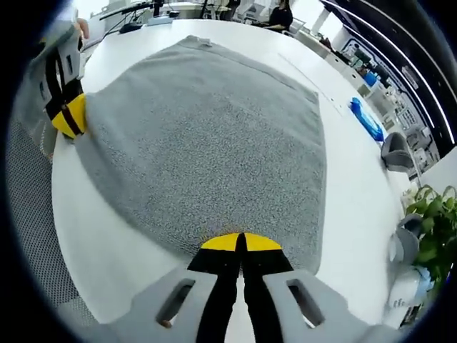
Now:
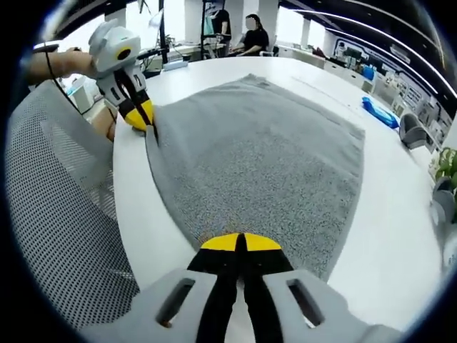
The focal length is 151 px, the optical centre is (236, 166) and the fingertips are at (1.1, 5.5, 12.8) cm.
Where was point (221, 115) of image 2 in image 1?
[165, 92]
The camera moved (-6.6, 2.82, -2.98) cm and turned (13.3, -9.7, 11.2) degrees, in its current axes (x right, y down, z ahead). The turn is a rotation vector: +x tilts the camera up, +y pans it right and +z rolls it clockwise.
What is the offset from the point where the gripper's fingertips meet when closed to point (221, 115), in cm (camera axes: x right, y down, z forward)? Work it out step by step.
Same point in image 1: (165, 92)
Lens distortion: too large to triangulate
Depth by eye ≈ 24.3 cm
Right of the camera ≈ -2.5 cm
Down from the camera ≈ -8.6 cm
Offset = (right, down, depth) − fingertips = (-2.5, -8.6, 24.3) − (1.1, 5.5, 12.8) = (-3.6, -14.1, 11.5) cm
Would closing now pinch that exact spot? no
